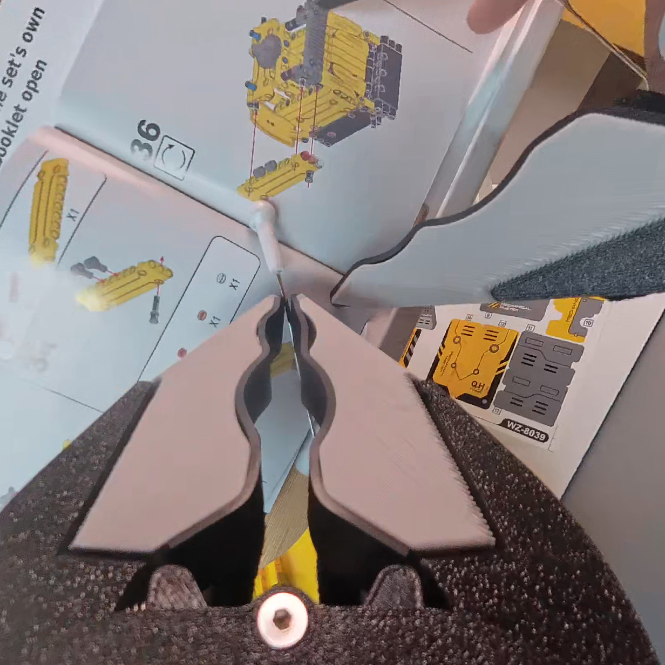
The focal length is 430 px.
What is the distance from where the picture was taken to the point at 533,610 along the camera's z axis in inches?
2.30

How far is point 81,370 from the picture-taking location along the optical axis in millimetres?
133

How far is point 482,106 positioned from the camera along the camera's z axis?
0.554 feet

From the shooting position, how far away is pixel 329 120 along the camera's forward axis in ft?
0.521

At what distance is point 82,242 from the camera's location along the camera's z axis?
12.8cm

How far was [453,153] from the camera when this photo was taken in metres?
0.172

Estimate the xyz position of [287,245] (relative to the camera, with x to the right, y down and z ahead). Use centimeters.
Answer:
(-1.8, -3.1, 15.6)

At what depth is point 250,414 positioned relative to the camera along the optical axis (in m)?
0.095

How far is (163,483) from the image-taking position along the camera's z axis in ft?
0.231

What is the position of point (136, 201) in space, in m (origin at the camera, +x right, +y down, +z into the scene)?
(-0.064, -0.042, 0.135)

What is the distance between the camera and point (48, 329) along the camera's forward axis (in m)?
0.129
